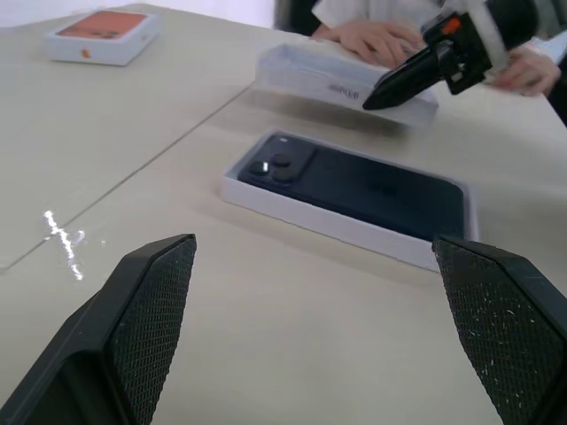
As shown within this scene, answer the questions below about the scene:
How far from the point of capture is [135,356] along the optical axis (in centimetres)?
6.4

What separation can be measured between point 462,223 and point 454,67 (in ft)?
0.452

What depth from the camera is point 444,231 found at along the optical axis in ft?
0.749

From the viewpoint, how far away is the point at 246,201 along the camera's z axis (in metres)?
0.256

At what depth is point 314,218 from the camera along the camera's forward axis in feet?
0.789

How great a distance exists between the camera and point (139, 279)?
0.068 metres

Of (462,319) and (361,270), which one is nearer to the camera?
(462,319)

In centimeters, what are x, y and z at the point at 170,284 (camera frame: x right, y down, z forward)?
(-2.7, 1.7, 8.2)

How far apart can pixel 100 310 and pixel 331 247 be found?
7.35 inches

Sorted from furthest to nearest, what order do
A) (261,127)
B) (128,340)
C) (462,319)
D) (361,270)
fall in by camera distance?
(261,127)
(361,270)
(462,319)
(128,340)

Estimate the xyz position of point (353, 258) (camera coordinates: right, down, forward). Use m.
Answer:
(0.045, 0.030, 0.230)

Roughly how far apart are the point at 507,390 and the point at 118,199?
25.7cm

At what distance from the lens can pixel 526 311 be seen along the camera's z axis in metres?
0.064

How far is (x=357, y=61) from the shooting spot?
2.013ft

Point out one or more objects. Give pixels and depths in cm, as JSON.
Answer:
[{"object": "white box", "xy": [292, 208], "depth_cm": 24.3}]

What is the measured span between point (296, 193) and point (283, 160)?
36mm

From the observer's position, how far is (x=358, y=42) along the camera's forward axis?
630 millimetres
